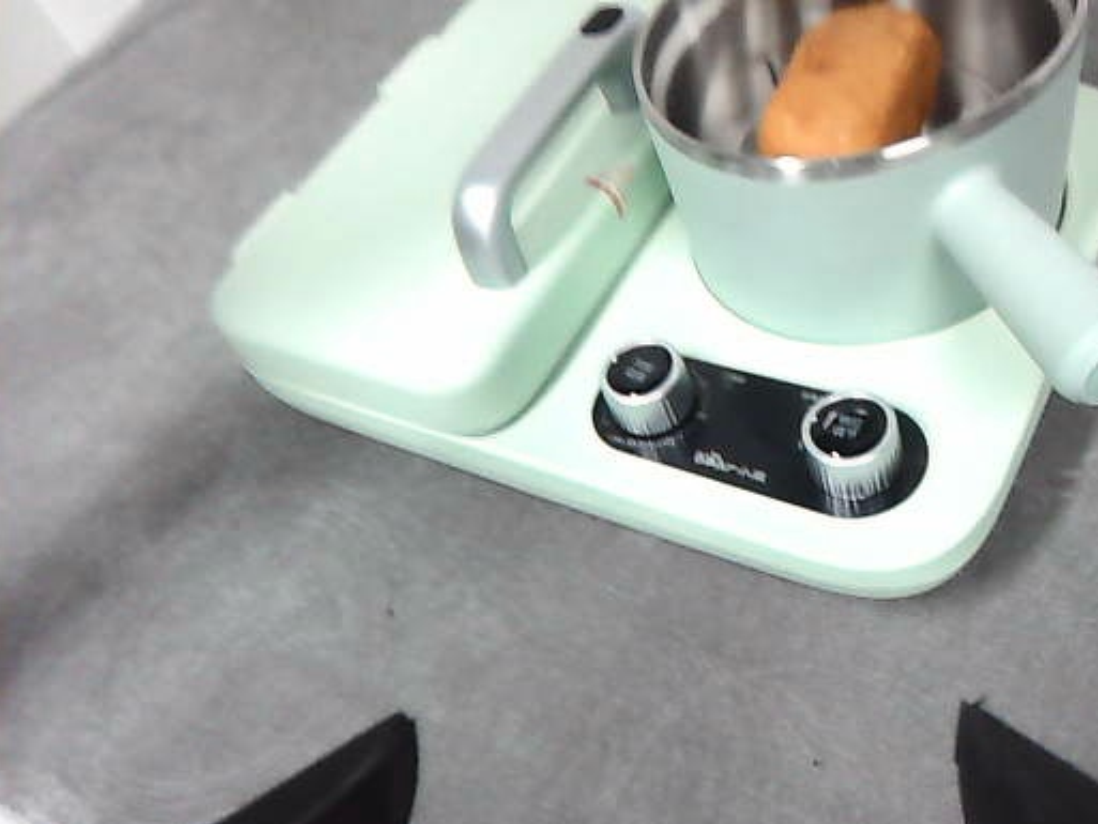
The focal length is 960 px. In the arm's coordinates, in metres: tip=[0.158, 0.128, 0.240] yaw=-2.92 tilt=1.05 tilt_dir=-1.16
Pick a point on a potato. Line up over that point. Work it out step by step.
Potato: pixel (850, 80)
Where the gripper would land: below the picture
Error right in the picture: about 0.033 m
Error up in the picture: about 0.262 m
Picture right, in the arm's axes = (cos(yaw), sin(yaw)) = (cos(-2.92), sin(-2.92)) = (-0.976, -0.220)
Picture up, in the arm's axes = (-sin(yaw), cos(yaw)) = (0.220, -0.976)
Move = error right * picture right + error up * picture up = 0.033 * (-0.976, -0.220) + 0.262 * (0.220, -0.976) = (0.025, -0.263) m
Goal = tip + move = (0.158, 0.128) + (0.025, -0.263) = (0.183, -0.135) m
Length of the move = sqrt(0.025^2 + (-0.263)^2) = 0.264 m
Lined up already (within 0.02 m)? 0.264 >= 0.02, so no
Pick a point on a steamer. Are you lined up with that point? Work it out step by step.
Steamer: pixel (861, 204)
Where the gripper would land: below the picture
Error right in the picture: about 0.030 m
Error up in the picture: about 0.216 m
Picture right, in the arm's axes = (cos(yaw), sin(yaw)) = (cos(-2.92), sin(-2.92)) = (-0.976, -0.220)
Picture up, in the arm's axes = (-sin(yaw), cos(yaw)) = (0.220, -0.976)
Move = error right * picture right + error up * picture up = 0.030 * (-0.976, -0.220) + 0.216 * (0.220, -0.976) = (0.018, -0.217) m
Goal = tip + move = (0.158, 0.128) + (0.018, -0.217) = (0.176, -0.089) m
Length of the move = sqrt(0.018^2 + (-0.217)^2) = 0.218 m
Lined up (within 0.02 m)? 0.218 >= 0.02, so no
